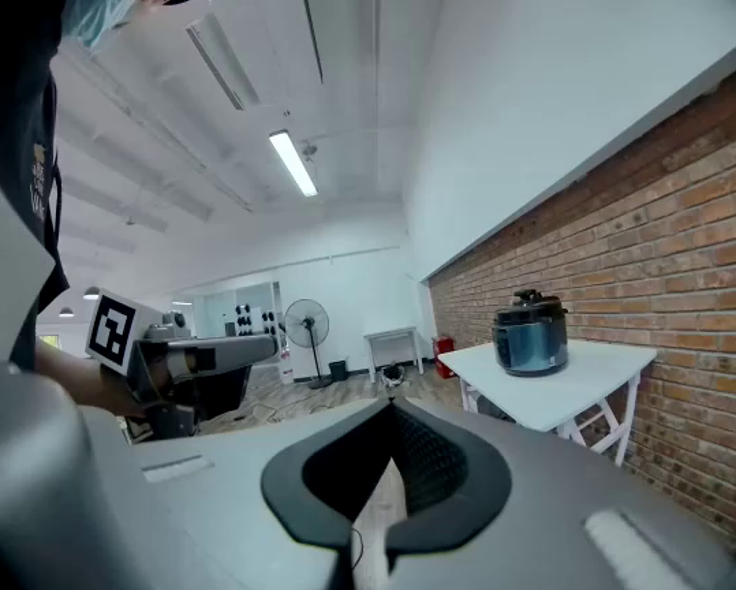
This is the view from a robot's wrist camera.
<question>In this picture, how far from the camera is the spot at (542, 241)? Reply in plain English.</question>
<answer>Along the camera's viewing axis, the spot at (542, 241) is 82 centimeters out.</answer>
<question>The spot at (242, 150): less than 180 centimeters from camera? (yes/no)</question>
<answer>No</answer>
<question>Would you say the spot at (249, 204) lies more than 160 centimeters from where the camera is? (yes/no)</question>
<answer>Yes</answer>
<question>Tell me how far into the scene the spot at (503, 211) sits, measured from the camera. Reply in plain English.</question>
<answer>The distance between the camera and the spot at (503, 211) comes out to 94 centimeters.</answer>
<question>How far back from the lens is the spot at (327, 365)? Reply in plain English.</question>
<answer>Along the camera's viewing axis, the spot at (327, 365) is 347 centimeters out.</answer>
